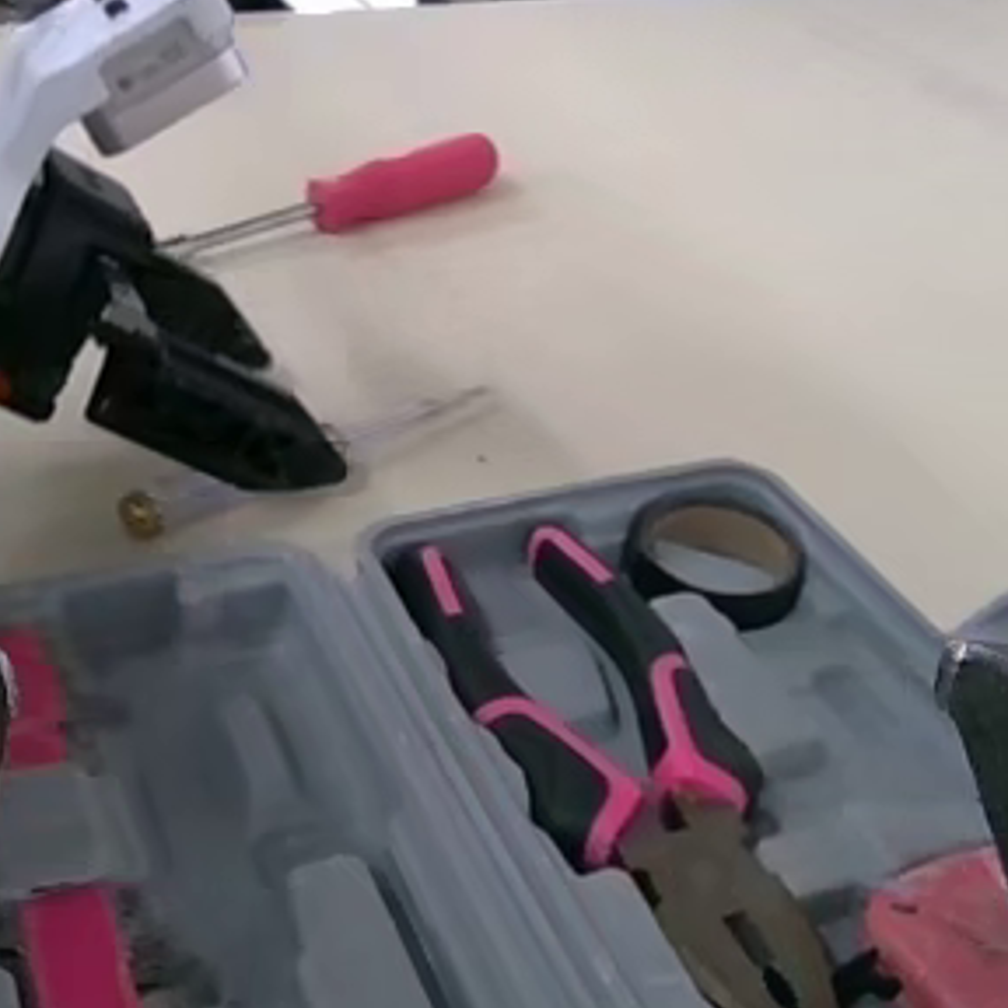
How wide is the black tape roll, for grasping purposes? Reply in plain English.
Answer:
1.6 in or so.
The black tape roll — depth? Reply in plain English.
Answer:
Roughly 13.4 in from the viewpoint.
